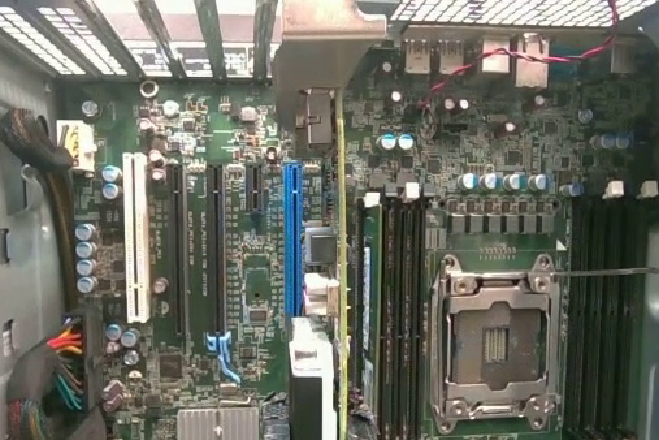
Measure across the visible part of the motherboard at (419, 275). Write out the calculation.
Actual size ≈ 31.4 cm
Opposite edges: (79, 248), (638, 293)
Size in pixels = √((638 - 79)² + (293 - 248)²) = 561 px
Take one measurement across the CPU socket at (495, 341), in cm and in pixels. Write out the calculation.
Actual size ≈ 8.3 cm
Opposite edges: (495, 272), (495, 417)
Size in pixels = 417 - 272 = 145 px
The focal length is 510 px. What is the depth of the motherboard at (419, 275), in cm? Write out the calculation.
Distance from the camera = focal length × actual size / size in pixels = 510 × 31.4 / 561 = 28.5 cm
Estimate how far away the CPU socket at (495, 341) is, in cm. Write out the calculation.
Distance from the camera = focal length × actual size / size in pixels = 510 × 8.3 / 145 = 29.2 cm
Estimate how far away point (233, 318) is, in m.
0.279
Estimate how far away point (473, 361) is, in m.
0.289
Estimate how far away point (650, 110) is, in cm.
28.7
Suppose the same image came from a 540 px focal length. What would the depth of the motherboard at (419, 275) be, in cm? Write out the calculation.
Distance from the camera = focal length × actual size / size in pixels = 540 × 31.4 / 561 = 30.2 cm
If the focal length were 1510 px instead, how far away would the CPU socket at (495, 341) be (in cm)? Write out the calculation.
Distance from the camera = focal length × actual size / size in pixels = 1510 × 8.3 / 145 = 86.4 cm
